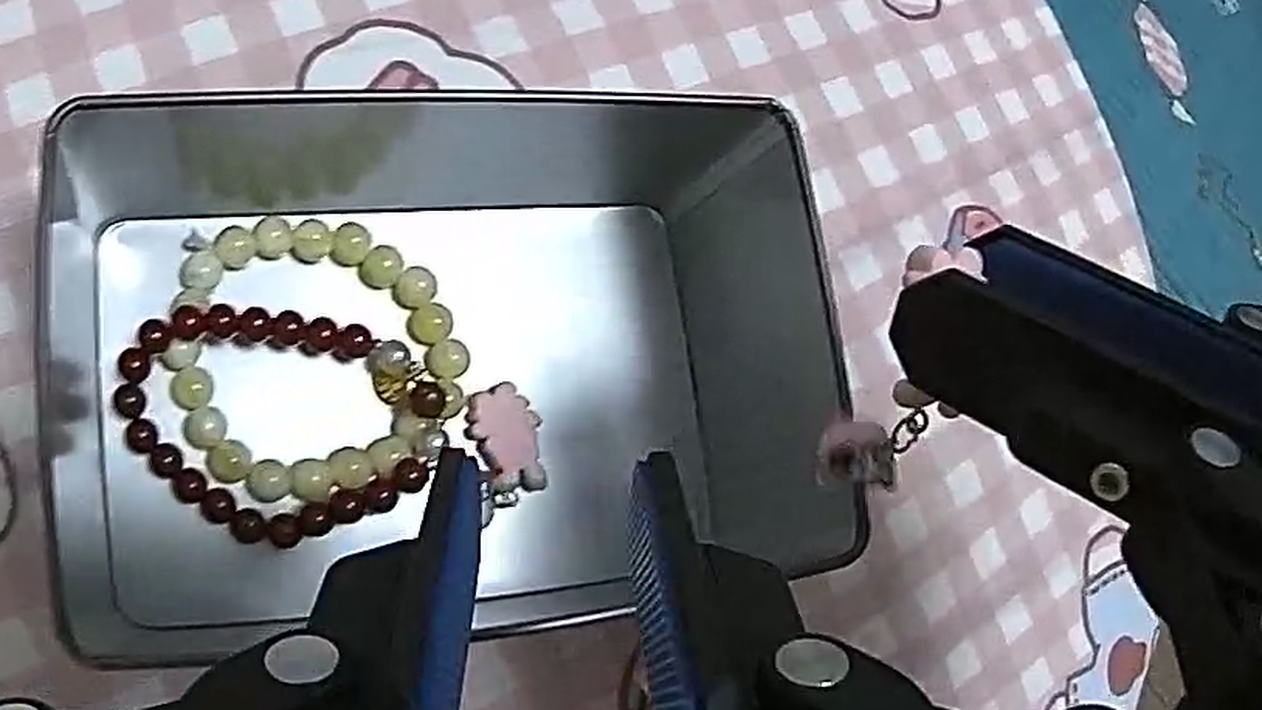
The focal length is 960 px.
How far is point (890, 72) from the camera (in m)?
0.29
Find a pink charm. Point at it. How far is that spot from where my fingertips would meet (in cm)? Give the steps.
Where the fingertips would meet: pixel (552, 489), depth ≈ 13.1 cm
Pink charm: pixel (504, 430), depth ≈ 21.5 cm
Ahead = object depth - fingertip depth = 21.5 - 13.1 = 8.4 cm
Right of the fingertips ≈ -1.1 cm
Down from the fingertips ≈ 0.8 cm
Total distance = √(ahead² + right² + down²) = √(8.4² + (-1.1)² + 0.8²) = 8.5 cm
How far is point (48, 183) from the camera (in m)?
0.14
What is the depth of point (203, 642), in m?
0.18
